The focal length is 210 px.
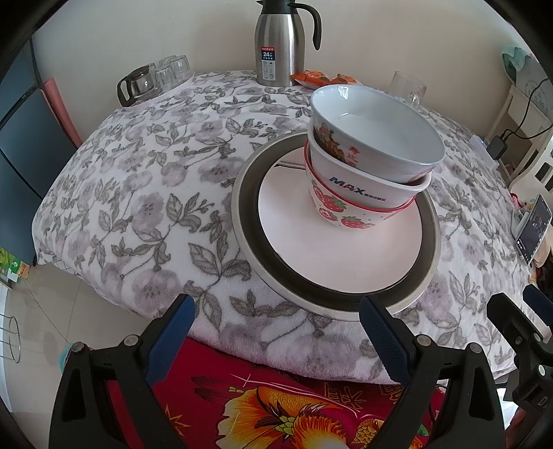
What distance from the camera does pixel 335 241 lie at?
209 millimetres

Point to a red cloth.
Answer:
(277, 397)

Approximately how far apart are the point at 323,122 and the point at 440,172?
35.2cm

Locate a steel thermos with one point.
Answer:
[280,45]

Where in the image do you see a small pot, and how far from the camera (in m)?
[140, 84], 0.433 m

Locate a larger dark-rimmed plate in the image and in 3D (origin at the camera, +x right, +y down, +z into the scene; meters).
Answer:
[249, 197], at (-0.025, -0.039, 0.202)

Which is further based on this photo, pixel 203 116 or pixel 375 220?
pixel 203 116

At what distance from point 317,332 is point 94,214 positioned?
1.329 ft

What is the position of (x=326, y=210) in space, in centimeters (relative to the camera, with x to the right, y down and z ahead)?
(4.6, -2.5, 18.7)

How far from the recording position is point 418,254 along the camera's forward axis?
0.179 meters

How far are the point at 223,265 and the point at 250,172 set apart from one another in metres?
0.108

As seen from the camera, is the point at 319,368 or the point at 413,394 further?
the point at 319,368

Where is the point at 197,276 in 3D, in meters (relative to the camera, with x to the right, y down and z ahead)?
(-0.090, 0.045, 0.231)

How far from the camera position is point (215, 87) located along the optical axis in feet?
1.521

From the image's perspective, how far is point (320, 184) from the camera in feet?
0.528

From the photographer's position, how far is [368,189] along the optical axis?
0.446 ft

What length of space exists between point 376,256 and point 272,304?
0.388ft

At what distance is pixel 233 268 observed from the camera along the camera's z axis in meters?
0.236

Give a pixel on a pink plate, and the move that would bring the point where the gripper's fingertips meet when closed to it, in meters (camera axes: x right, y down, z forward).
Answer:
(332,256), offset (0.055, -0.017, 0.069)

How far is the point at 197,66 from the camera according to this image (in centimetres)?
53.5

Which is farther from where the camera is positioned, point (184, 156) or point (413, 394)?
point (184, 156)

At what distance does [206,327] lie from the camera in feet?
0.658

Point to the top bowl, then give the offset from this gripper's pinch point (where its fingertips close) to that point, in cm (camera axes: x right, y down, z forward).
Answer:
(377, 135), offset (9.1, -12.6, 2.7)
